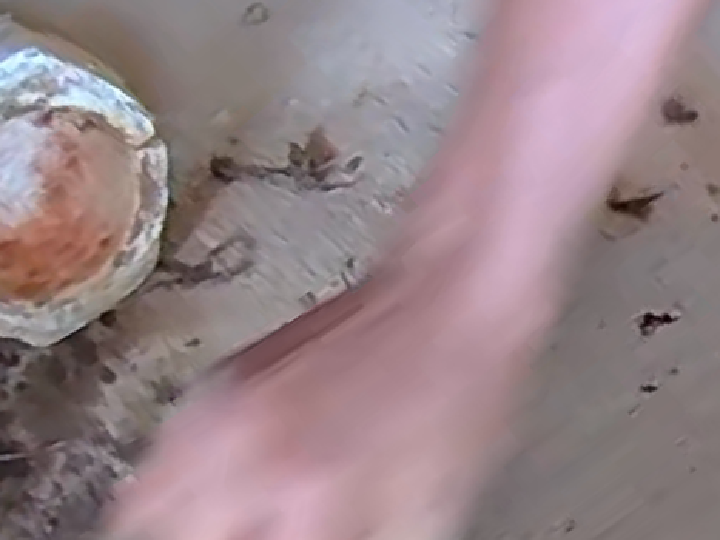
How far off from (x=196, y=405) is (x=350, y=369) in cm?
4.8

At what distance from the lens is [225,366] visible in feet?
1.067

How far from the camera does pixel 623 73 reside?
320 mm

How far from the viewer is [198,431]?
0.317 meters

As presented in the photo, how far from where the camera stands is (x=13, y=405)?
2.545ft

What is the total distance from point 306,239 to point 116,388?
7.47 inches

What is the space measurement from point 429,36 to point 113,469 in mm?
518

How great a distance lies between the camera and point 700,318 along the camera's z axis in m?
0.484

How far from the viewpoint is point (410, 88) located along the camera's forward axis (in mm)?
982

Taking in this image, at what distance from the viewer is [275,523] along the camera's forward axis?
300mm

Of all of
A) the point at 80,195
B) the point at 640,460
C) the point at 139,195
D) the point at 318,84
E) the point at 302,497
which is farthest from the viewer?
the point at 318,84

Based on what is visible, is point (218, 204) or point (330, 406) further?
point (218, 204)

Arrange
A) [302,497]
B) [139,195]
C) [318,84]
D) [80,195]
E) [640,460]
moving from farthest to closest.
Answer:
[318,84], [80,195], [139,195], [640,460], [302,497]

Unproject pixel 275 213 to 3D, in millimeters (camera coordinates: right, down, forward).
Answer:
(-69, -46, 885)

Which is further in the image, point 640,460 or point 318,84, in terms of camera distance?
point 318,84

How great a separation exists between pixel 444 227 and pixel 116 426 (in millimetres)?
492

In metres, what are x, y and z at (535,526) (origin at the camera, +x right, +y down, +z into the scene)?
(0.068, 0.099, 0.422)

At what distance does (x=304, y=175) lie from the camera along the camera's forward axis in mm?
905

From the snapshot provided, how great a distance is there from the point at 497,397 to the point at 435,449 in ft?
0.089

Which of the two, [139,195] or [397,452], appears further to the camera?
[139,195]

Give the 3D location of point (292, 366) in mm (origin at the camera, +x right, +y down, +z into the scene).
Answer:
(-20, 28, 317)

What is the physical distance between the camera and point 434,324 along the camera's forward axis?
1.045 feet

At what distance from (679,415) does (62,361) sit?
0.502 metres
